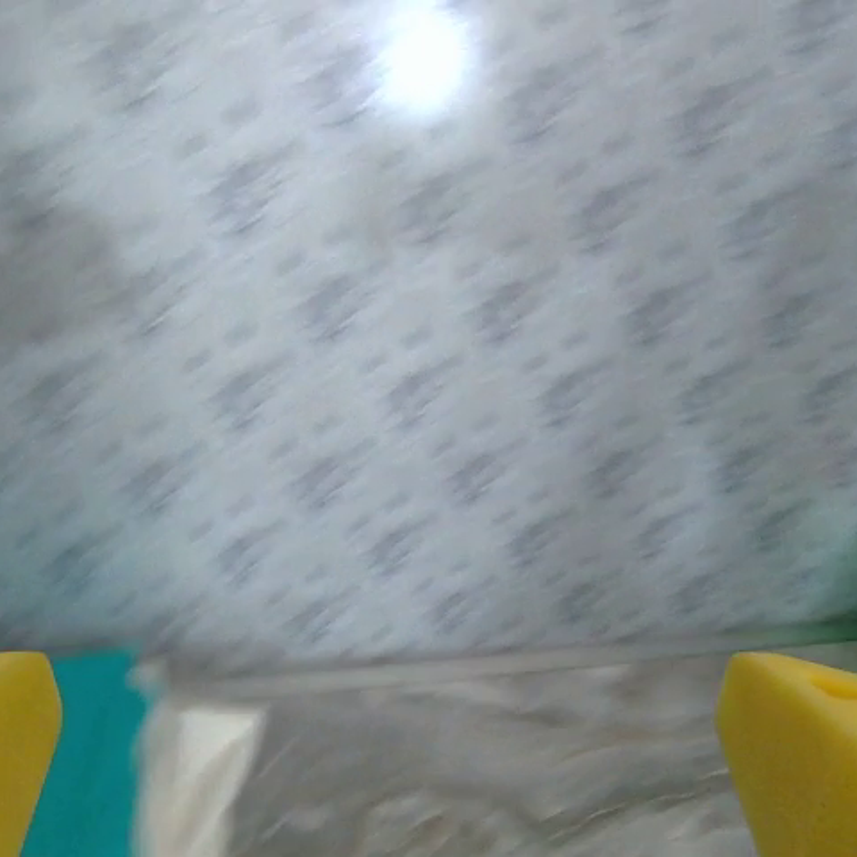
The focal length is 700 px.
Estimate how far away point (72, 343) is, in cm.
42.6
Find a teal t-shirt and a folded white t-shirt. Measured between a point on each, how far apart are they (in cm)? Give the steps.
Teal t-shirt: at (97, 768), depth ≈ 41.8 cm
Folded white t-shirt: at (199, 777), depth ≈ 44.7 cm
Difference across the image ≈ 5.8 cm
Depth difference = 44.7 − 41.8 = 2.9 cm
Distance = √(difference across the image² + depth difference²) = √(5.8² + 2.9²) = 6.5 cm
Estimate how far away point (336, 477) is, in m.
0.503
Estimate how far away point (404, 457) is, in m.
0.508
